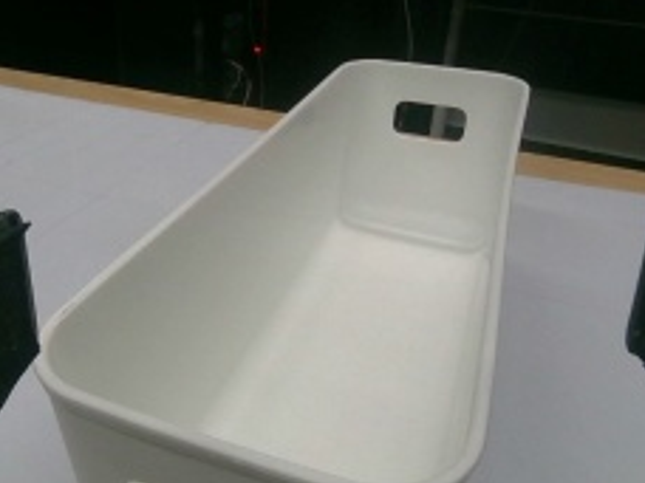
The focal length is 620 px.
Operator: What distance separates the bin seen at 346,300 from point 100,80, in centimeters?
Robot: 146.1
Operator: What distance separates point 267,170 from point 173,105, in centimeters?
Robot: 39.1
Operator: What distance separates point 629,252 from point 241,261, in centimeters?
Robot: 25.0
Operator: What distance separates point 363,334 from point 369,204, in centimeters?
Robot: 10.1
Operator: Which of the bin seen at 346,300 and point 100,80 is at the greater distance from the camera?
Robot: point 100,80
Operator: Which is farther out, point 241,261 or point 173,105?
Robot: point 173,105
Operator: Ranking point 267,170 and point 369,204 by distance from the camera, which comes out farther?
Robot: point 369,204
